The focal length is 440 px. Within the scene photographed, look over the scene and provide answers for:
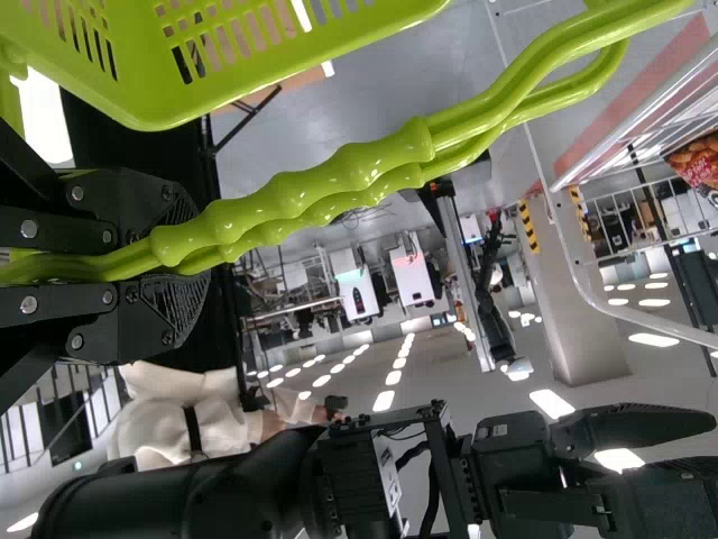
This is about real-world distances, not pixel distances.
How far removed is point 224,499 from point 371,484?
3.83 inches

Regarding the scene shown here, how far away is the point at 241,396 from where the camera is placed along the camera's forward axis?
1140mm

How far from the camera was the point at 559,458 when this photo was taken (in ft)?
0.859

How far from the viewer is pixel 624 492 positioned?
8.55 inches

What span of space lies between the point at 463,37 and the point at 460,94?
52.9cm

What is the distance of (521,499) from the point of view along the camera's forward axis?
0.831 ft

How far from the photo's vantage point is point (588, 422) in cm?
28.6

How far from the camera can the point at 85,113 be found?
1261 millimetres

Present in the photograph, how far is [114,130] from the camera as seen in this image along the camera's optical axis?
1273 mm

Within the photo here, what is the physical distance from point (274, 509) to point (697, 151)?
0.533m

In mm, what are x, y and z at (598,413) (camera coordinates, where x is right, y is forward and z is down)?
(158, 288, 98)

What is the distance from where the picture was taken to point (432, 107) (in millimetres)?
2423

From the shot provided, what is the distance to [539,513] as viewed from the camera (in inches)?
9.73

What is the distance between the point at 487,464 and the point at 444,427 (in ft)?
0.119

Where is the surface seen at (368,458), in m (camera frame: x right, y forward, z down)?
(0.007, 0.304, 0.134)

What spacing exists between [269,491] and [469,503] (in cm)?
12.8

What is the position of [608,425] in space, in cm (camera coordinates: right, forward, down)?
(16.1, 28.1, 10.3)
